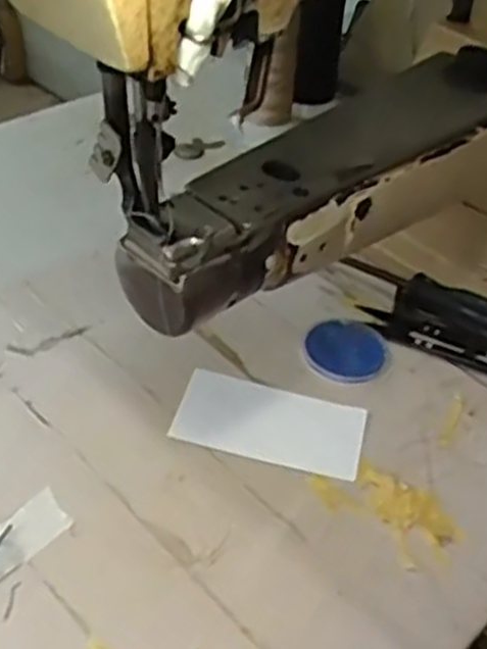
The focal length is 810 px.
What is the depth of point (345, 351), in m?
0.475
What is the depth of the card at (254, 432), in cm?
43.9
